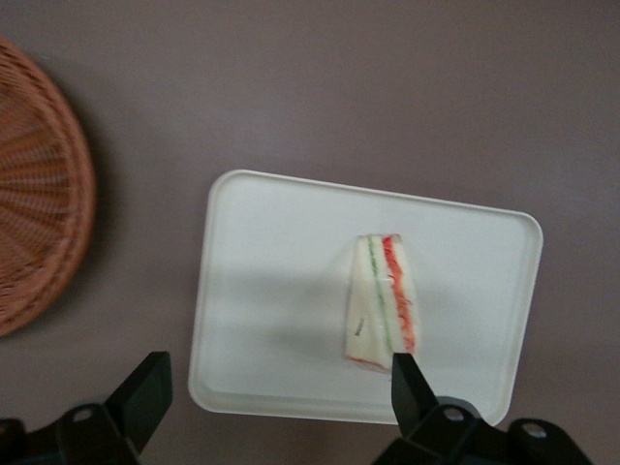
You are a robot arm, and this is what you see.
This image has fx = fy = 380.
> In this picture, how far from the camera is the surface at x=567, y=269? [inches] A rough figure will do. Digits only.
18
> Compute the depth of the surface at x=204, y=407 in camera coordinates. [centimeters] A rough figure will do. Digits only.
41
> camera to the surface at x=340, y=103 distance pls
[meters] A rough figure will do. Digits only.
0.40
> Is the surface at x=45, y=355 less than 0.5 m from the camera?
Yes
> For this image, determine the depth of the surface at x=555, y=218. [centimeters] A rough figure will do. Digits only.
44
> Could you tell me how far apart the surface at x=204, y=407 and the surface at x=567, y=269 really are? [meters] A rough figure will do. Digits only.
0.45
